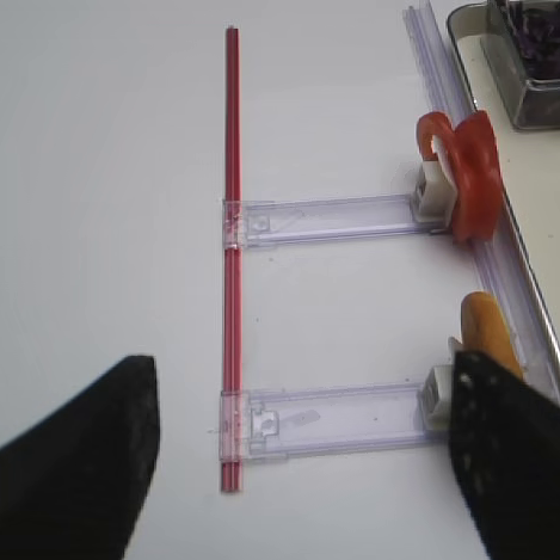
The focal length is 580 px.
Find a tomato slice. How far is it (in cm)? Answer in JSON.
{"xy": [468, 143], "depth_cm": 36.1}
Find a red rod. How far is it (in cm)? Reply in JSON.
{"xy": [232, 345], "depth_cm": 35.8}
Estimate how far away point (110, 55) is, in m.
0.515
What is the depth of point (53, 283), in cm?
38.7
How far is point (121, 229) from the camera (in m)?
0.410
